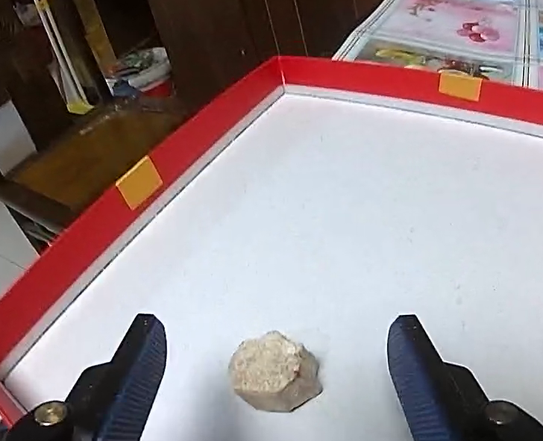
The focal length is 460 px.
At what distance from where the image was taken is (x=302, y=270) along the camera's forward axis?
187 millimetres

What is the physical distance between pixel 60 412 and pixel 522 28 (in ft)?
1.45

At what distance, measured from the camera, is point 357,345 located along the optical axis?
0.511 feet

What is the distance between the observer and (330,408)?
14.0 centimetres

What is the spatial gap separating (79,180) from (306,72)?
68.3 cm

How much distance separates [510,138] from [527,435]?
0.657ft

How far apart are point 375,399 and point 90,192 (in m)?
0.76

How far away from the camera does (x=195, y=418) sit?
0.481 feet

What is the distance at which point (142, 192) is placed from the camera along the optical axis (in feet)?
0.74

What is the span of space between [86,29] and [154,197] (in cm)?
199.1

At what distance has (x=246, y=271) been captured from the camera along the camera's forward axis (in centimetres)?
19.3

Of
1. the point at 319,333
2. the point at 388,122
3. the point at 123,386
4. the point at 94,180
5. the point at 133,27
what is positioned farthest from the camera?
the point at 133,27

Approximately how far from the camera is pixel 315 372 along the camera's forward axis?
0.482ft

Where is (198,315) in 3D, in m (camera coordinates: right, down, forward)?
(-0.029, 0.038, 0.181)

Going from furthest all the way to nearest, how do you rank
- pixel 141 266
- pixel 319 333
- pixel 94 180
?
pixel 94 180 → pixel 141 266 → pixel 319 333

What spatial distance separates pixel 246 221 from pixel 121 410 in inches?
5.55

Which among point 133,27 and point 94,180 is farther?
point 133,27

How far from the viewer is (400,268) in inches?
6.98

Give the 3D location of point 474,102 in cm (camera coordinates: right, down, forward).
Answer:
(11.5, -6.6, 23.7)

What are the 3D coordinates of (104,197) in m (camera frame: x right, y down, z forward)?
(-0.080, -0.011, 0.210)

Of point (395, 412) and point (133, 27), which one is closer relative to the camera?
point (395, 412)

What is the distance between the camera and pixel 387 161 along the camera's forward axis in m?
0.23

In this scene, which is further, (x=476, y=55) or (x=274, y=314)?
(x=476, y=55)
